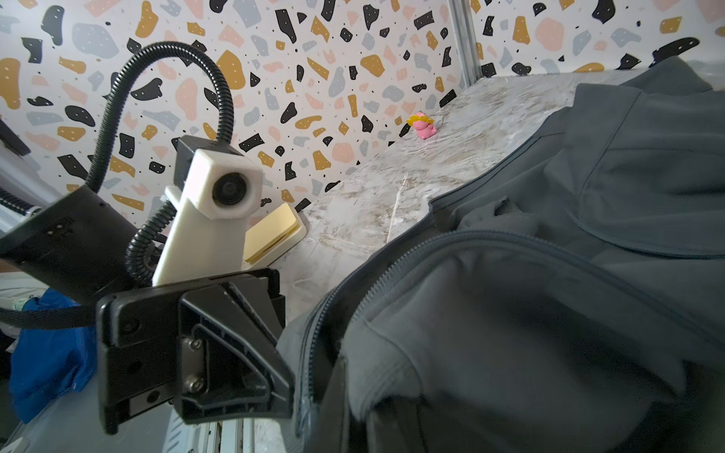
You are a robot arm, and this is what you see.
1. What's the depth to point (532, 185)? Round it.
29cm
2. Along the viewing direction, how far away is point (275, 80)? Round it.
57cm
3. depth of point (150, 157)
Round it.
54cm
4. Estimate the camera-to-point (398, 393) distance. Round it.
7cm
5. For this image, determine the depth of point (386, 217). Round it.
43cm
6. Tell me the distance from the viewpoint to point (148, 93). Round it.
50cm
